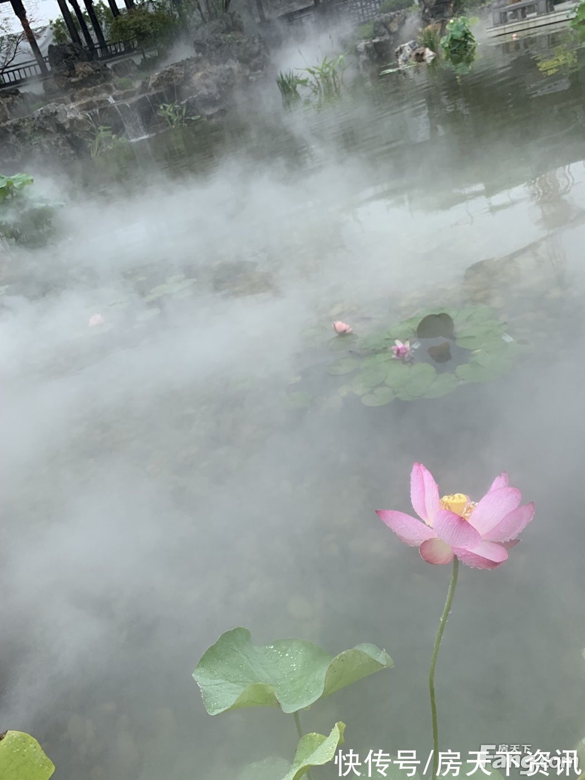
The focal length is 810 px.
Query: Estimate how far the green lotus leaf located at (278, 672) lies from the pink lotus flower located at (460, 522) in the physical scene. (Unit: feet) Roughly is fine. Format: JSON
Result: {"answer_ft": 1}
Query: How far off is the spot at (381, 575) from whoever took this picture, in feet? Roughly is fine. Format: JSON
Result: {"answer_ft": 4}
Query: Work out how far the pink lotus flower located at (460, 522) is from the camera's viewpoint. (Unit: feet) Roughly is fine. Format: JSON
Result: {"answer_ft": 3}
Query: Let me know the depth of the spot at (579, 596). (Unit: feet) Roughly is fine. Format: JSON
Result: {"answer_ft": 4}
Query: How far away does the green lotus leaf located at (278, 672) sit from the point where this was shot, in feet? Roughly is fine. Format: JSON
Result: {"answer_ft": 4}
